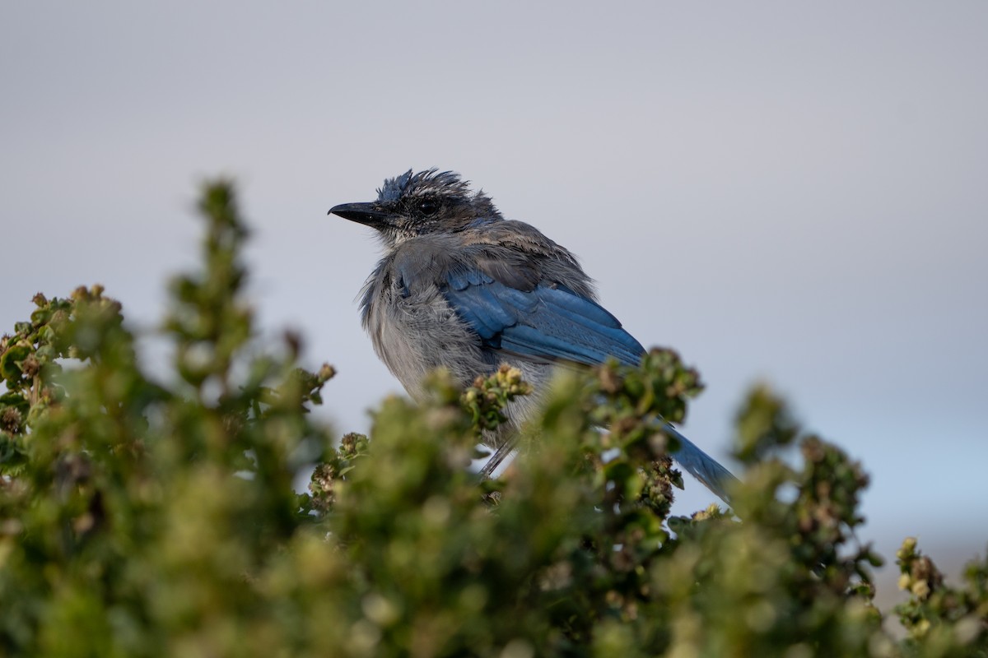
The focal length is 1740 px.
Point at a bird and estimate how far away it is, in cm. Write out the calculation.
Location: (485, 302)
Edges: (340, 204), (734, 479)
Apparent size = sqrt((734 - 340)^2 + (479 - 204)^2) = 480 px
True size: about 21.5 cm
Distance from the camera = focal length * true size / apparent size = 1740 * 21.5 / 480 = 77.9 cm
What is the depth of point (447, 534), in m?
0.364
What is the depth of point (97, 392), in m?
0.381
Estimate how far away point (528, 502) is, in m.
0.375
